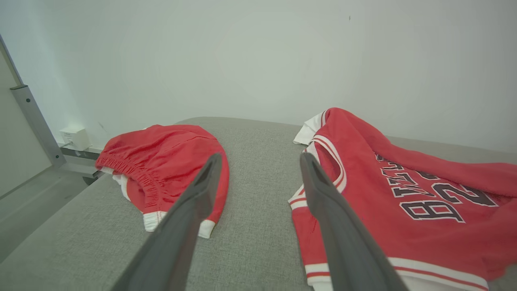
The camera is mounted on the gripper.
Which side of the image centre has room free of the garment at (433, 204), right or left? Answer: left
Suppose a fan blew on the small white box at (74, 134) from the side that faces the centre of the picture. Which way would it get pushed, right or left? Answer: left
